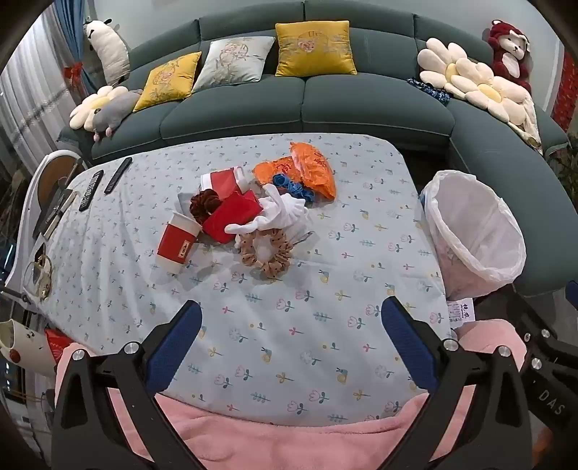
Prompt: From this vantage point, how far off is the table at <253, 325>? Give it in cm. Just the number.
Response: 27.8

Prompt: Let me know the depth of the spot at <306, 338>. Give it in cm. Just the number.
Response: 26.4

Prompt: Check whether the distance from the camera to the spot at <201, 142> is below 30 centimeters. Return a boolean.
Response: false

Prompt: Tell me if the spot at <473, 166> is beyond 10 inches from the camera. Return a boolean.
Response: true

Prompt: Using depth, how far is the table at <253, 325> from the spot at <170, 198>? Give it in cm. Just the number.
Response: 33.9

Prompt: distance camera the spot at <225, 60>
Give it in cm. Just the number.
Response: 90.4

